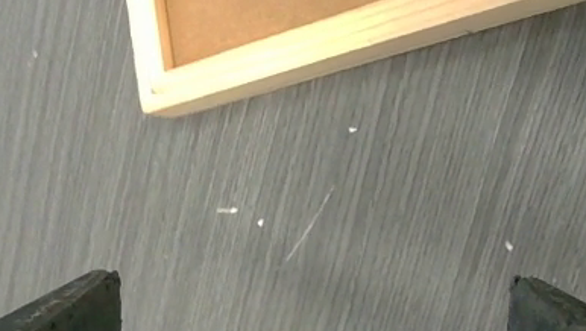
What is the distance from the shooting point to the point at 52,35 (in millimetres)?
342

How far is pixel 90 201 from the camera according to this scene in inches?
12.81

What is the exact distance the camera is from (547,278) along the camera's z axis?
0.21 metres

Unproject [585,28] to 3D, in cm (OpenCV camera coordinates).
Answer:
(9.4, -4.4, 21.0)

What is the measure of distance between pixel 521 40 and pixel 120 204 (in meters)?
0.19

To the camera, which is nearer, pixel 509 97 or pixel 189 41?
pixel 509 97

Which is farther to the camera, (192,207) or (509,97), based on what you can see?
(192,207)

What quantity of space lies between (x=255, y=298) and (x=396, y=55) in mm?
114

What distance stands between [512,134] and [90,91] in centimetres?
20.4

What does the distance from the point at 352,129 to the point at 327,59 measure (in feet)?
0.09

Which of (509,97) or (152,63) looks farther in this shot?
(152,63)

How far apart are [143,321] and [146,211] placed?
0.05 metres

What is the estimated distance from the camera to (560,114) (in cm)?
21.3

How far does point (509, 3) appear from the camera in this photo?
20.8cm

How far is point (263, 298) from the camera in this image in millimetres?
272

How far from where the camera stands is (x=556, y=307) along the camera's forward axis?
0.12 metres

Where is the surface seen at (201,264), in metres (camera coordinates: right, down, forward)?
(-0.040, 0.044, 0.289)

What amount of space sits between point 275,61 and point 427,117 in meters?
0.06

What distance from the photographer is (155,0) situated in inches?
11.62

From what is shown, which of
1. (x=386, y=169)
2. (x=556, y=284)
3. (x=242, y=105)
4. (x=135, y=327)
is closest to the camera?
(x=556, y=284)

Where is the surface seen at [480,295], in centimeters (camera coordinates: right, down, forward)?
(6.6, 4.5, 22.4)

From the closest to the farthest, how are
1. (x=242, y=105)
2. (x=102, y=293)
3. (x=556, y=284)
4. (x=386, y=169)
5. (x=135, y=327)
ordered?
(x=102, y=293) < (x=556, y=284) < (x=386, y=169) < (x=242, y=105) < (x=135, y=327)

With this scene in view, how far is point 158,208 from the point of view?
0.30 metres
